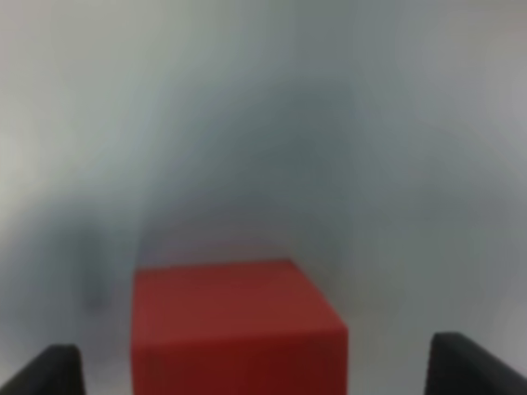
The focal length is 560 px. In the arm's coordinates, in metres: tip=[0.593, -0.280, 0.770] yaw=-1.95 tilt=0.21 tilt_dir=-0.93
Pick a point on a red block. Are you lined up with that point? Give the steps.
Red block: pixel (241, 344)
Spot straight below the gripper: (249, 370)
Gap right in the image ≈ -0.004 m
Gap up in the image ≈ 0.017 m
Image right, in the arm's axes = (cos(yaw), sin(yaw)) = (cos(-1.95), sin(-1.95)) = (-0.370, -0.929)
Image up, in the arm's axes = (-sin(yaw), cos(yaw)) = (0.929, -0.370)
Move = gap right × image right + gap up × image up = -0.004 × (-0.370, -0.929) + 0.017 × (0.929, -0.370) = (0.017, -0.003) m
New position = tip + move = (0.593, -0.280) + (0.017, -0.003) = (0.610, -0.283) m
Length of the move = √(0.017² + (-0.003)²) = 0.017 m
Lined up (within 0.02 m)? 0.017 < 0.02, so yes
